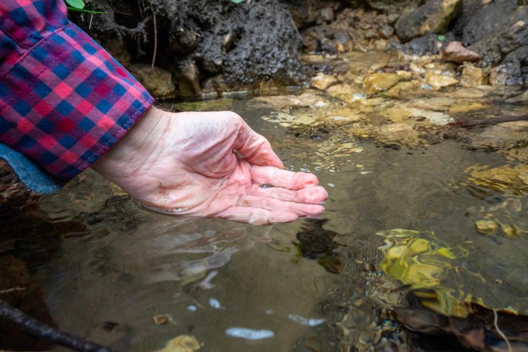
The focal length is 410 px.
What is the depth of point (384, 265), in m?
0.245
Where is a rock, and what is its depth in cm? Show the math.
Position in the image: (154, 80)
Edge pixels: (131, 65), (175, 93)
Apparent size = √((175 - 131)² + (93 - 65)²) = 52 px
Actual size ≈ 7.7 cm
Depth = focal length × actual size / apparent size = 410 × 7.7 / 52 = 60.7 cm
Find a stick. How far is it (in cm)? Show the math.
Position in the image: (154, 35)
Edge pixels: (152, 3), (153, 67)
Apparent size = √((153 - 152)² + (67 - 3)²) = 64 px
Actual size ≈ 8.8 cm
Depth = focal length × actual size / apparent size = 410 × 8.8 / 64 = 56.4 cm
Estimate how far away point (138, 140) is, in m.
0.298
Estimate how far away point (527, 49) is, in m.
0.602
